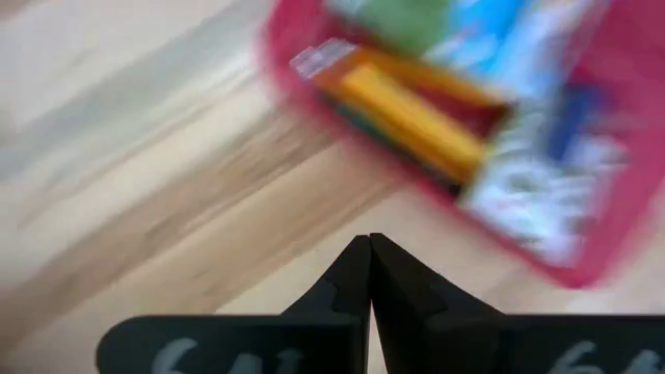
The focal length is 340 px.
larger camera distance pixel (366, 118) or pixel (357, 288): pixel (366, 118)
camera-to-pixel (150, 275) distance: 18.9 centimeters
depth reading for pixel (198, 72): 18.2 centimeters
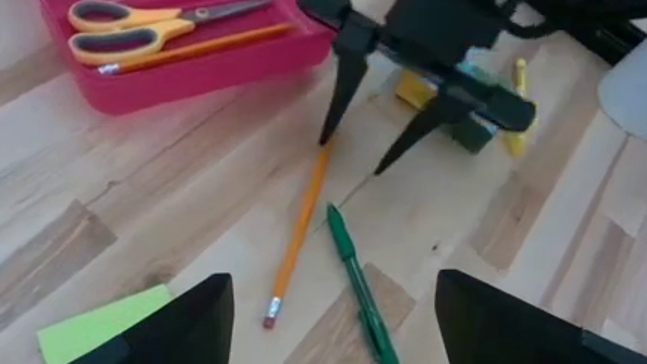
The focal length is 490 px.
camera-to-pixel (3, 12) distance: 37.5 centimeters
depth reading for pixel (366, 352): 32.5 centimeters
